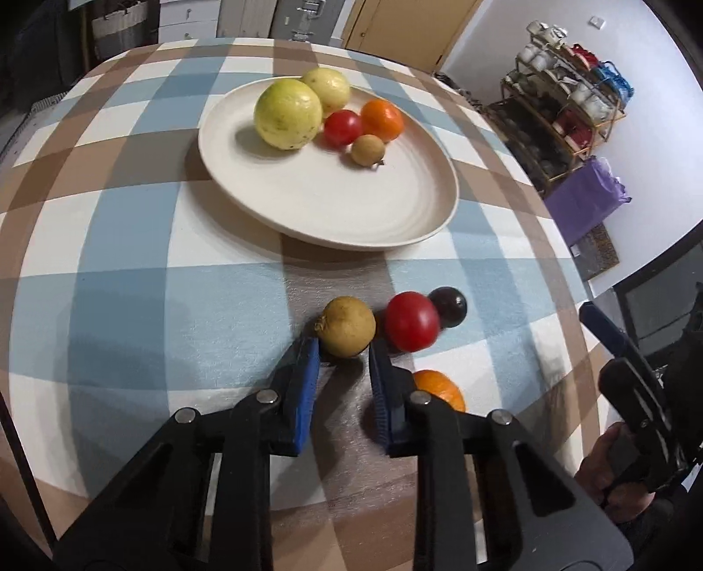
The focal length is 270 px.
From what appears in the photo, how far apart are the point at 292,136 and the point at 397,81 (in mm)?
318

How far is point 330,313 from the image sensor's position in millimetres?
123

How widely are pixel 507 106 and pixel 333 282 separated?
1.932 meters

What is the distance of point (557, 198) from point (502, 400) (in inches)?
58.82

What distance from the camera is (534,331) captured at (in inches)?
7.83

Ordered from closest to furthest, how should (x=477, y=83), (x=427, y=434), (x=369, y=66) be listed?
(x=427, y=434) → (x=369, y=66) → (x=477, y=83)

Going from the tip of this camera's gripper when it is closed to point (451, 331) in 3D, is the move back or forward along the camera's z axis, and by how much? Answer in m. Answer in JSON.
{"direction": "forward", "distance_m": 0.039}

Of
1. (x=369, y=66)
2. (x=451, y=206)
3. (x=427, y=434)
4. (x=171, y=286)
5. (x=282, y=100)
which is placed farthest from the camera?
(x=369, y=66)

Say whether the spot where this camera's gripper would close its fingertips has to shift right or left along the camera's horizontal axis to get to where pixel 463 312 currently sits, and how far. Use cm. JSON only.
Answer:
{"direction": "right", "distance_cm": 7.2}

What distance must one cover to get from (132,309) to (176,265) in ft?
0.121

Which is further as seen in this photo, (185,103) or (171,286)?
(185,103)

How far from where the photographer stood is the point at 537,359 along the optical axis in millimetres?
186

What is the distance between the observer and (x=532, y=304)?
8.39 inches

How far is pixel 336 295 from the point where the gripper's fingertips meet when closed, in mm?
34

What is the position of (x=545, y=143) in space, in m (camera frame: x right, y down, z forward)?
(1.198, -0.788, 1.127)

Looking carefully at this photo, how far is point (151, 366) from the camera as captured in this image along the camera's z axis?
105 mm

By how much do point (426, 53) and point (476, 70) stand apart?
19.49 inches

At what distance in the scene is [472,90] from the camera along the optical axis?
1.763 m

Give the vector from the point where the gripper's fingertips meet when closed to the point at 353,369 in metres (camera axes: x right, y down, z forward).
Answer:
(0.006, 0.015, 0.008)

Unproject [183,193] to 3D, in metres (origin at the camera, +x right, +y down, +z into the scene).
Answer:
(-0.107, -0.055, 0.151)

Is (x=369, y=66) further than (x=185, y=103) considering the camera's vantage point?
Yes

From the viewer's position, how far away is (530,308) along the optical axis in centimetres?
20.9

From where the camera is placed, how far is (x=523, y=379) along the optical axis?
17.2 centimetres

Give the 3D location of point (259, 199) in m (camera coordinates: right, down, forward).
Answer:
(-0.053, -0.048, 0.160)

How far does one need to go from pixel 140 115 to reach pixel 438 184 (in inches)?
11.49

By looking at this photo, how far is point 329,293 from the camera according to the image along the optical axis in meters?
0.154

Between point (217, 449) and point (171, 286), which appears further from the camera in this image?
point (171, 286)
